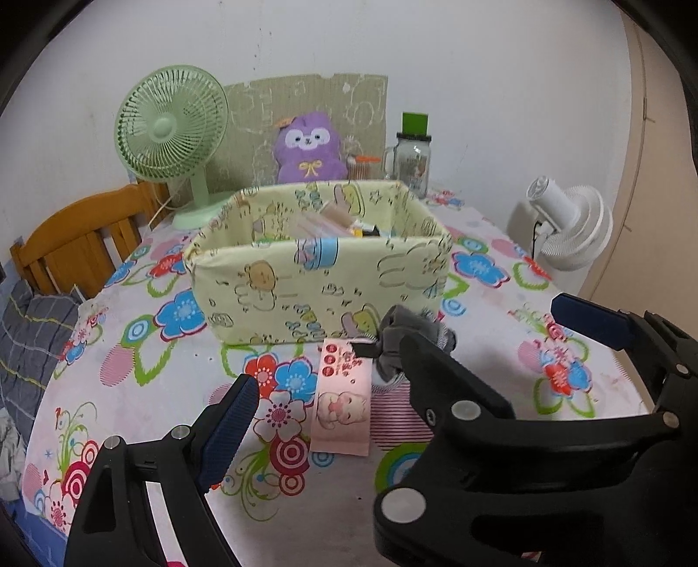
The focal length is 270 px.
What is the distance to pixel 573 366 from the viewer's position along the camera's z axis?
7.76 inches

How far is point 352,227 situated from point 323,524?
261mm

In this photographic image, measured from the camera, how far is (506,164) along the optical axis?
610 mm

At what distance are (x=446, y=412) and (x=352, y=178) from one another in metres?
0.56

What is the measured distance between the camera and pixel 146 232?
22.65 inches

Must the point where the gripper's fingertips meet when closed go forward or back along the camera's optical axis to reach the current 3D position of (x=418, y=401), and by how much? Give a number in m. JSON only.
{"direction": "back", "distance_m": 0.057}

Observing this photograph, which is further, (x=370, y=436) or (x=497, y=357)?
(x=497, y=357)

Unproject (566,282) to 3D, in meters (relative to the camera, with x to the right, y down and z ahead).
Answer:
(1.025, -0.106, 0.979)

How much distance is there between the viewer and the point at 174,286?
11.71 inches

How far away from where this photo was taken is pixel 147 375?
0.634ft

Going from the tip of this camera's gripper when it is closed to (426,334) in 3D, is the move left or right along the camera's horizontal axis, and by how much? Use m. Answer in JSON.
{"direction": "right", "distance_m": 0.053}

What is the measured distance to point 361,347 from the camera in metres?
0.21

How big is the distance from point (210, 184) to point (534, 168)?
93.6 centimetres

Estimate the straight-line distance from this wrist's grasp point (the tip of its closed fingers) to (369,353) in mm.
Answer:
74

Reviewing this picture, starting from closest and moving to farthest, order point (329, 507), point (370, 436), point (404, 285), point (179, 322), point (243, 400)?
point (243, 400), point (329, 507), point (370, 436), point (404, 285), point (179, 322)

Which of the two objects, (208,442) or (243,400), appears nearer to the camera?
(208,442)

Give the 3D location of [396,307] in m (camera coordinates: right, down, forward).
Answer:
(0.033, 0.002, 0.193)

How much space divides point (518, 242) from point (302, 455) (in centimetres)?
95.0

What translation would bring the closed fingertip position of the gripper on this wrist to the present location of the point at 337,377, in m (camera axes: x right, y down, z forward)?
(-0.010, 0.018, 0.058)

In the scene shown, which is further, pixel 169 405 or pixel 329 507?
pixel 169 405

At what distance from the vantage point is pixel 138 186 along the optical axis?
1.506ft

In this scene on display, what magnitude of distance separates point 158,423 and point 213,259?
0.14 metres

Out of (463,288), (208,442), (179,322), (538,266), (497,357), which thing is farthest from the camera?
(538,266)

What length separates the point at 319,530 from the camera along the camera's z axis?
117 millimetres

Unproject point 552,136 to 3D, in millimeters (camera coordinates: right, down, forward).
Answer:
(631, -532, 539)

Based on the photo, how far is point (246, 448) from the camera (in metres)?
0.16

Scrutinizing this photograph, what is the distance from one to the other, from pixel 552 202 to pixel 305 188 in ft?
2.10
